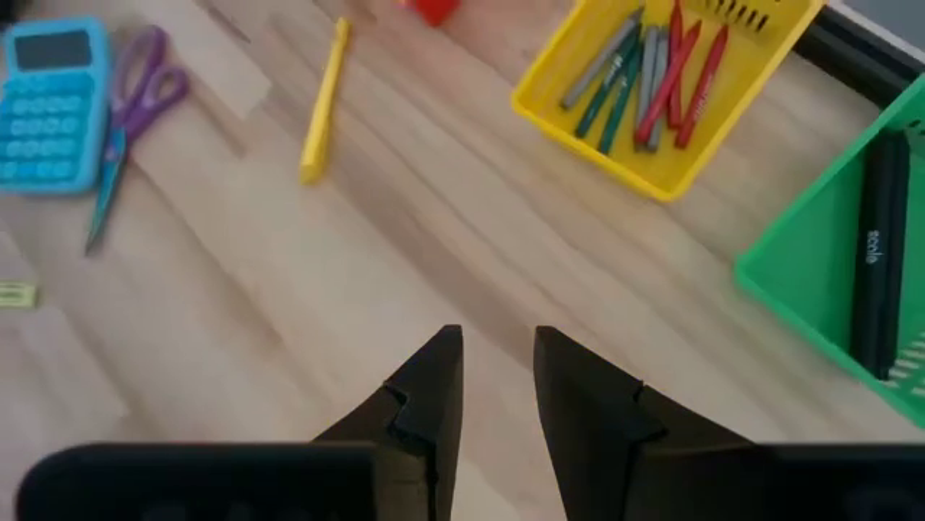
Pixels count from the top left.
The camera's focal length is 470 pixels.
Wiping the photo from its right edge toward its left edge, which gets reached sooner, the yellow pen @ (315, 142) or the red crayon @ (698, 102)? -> the red crayon
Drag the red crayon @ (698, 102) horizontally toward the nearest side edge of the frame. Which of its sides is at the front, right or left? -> right
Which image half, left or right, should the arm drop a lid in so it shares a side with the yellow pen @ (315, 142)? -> left
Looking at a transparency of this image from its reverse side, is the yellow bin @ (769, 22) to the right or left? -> left
